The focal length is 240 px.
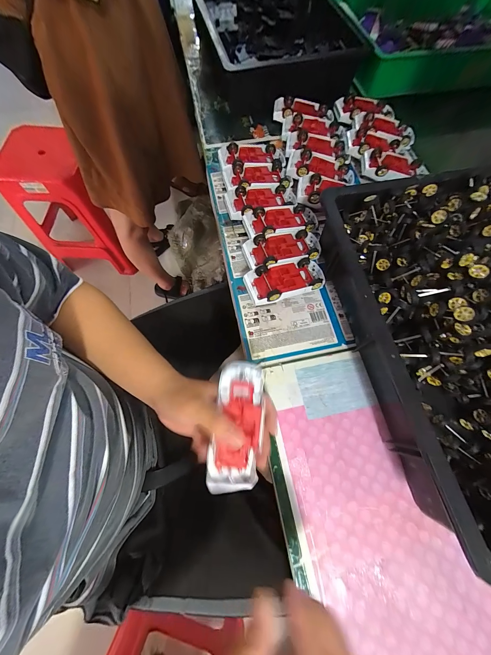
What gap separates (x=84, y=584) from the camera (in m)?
0.300

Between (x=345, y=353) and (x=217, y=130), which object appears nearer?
(x=345, y=353)

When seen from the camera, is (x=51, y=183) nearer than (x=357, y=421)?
No

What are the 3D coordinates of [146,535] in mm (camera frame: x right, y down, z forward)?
(-133, 281, 324)

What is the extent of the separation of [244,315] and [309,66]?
0.550 m

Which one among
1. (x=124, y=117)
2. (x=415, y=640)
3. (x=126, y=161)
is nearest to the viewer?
(x=415, y=640)

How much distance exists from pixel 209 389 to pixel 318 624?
0.196 metres

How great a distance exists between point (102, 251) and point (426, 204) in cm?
116.6

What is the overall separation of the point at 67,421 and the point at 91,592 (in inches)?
8.93

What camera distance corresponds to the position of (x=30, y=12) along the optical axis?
0.355 metres

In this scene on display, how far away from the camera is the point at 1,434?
0.187m

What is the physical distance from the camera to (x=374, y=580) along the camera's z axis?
0.872ft

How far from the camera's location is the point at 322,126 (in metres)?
0.496

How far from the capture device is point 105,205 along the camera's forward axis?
0.685m

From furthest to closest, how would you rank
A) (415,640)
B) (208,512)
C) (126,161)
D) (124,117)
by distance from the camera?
1. (126,161)
2. (124,117)
3. (208,512)
4. (415,640)

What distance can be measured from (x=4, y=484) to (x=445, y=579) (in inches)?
17.47

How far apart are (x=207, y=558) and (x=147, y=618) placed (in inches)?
23.25

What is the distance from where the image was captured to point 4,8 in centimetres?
37.0

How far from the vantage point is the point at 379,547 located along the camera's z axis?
0.277 m

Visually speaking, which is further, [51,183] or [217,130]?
[51,183]

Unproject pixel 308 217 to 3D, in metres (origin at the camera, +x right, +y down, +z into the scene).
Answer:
(0.116, -0.200, 0.438)

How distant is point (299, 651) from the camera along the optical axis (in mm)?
157

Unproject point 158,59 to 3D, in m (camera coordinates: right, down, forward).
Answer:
(-0.161, -0.494, 0.443)
